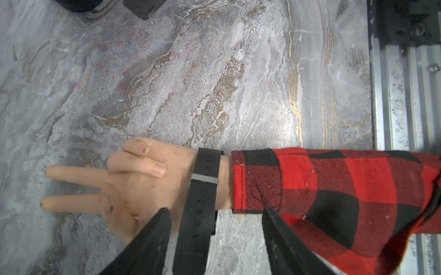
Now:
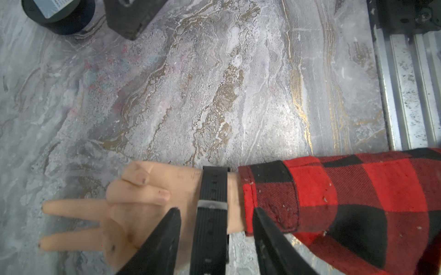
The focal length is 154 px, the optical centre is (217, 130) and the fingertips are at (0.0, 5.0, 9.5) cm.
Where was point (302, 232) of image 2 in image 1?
[284, 214]
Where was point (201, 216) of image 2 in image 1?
[193, 188]
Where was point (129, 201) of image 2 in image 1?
[128, 169]
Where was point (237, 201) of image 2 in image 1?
[227, 179]
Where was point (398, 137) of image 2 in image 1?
[383, 140]
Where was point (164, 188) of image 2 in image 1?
[161, 162]
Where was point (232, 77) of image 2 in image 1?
[233, 69]
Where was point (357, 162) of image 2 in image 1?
[340, 156]
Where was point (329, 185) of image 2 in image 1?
[311, 172]
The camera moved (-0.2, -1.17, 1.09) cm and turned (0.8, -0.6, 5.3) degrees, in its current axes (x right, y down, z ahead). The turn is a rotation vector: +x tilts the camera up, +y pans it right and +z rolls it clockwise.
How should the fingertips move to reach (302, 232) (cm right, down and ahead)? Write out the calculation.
Same point in image 1: (284, 214)
Lens distortion: small
Without the rotation = (284, 214) rotated by (-0.8, 0.6, -5.3) degrees = (294, 211)
Parallax in y = 211 - 232 = -21 px
Pixels from centre = 211 - 130 = 81 px
Depth = (focal length * move down - pixels from centre * move ahead) / parallax = (154 * (-1.17) - 81 * 1.09) / (-21) = (-180.18 - 88.29) / (-21) = -268.47 / (-21) = 12.8 cm
Right of the camera: about 7.1 cm
Down from the camera: about 8.0 cm
Offset = (right, down, depth) - fingertips = (7.1, 8.0, 12.8) - (0.0, 5.0, 9.5) = (7.1, 3.0, 3.3) cm
Between the fingers? no
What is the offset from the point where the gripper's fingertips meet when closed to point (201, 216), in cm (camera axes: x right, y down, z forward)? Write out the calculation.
Same point in image 1: (193, 188)
Lens distortion: small
Without the rotation = (193, 188) rotated by (-0.8, 0.6, -5.3) degrees = (200, 192)
Parallax in y = 192 - 216 = -24 px
Pixels from centre = 192 - 130 = 62 px
Depth = (focal length * move down - pixels from centre * move ahead) / parallax = (154 * (-1.17) - 62 * 1.09) / (-24) = (-180.18 - 67.58) / (-24) = -247.76 / (-24) = 10.3 cm
Right of the camera: about -1.0 cm
Down from the camera: about 5.4 cm
Offset = (right, down, depth) - fingertips = (-1.0, 5.4, 10.3) - (0.0, 5.0, 9.5) = (-1.0, 0.4, 0.8) cm
Between the fingers? maybe
